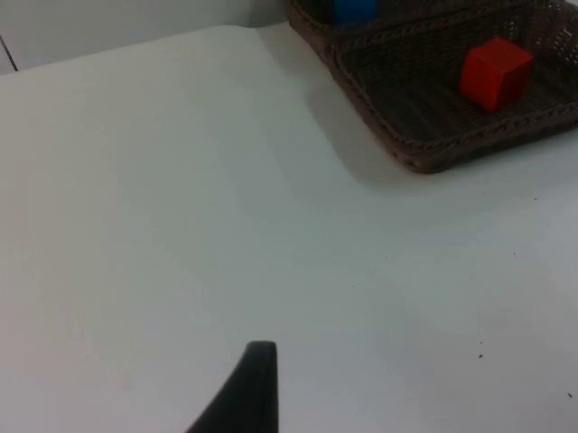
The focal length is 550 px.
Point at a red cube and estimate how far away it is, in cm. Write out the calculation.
Location: (497, 72)
Opposite edges: (481, 104), (512, 43)
Apparent span = √((512 − 481)² + (104 − 43)²) = 68 px
Actual span ≈ 6.8 cm
Distance from the camera = focal length × actual span / apparent span = 550 × 6.8 / 68 = 55.0 cm
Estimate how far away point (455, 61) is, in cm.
63.9
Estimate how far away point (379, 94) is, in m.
0.614
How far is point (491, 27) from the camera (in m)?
0.634
